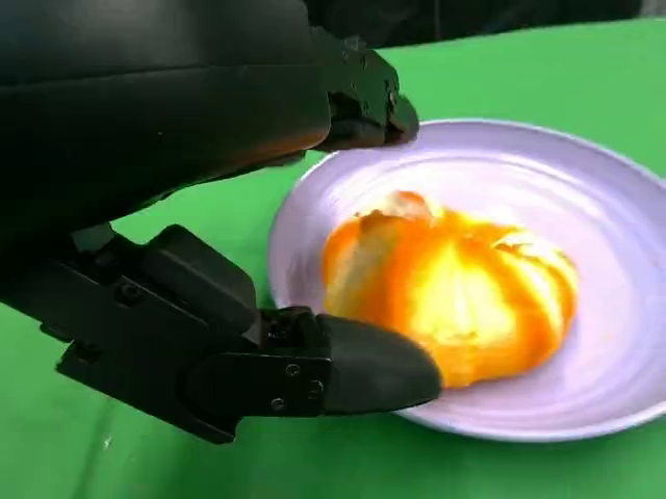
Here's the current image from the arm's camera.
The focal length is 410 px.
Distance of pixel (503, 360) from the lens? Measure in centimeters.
14.4 cm.
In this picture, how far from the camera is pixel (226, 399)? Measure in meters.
0.085 m.
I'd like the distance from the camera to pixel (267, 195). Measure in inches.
10.6 in.
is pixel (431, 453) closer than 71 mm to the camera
No.
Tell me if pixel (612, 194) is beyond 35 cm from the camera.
No.
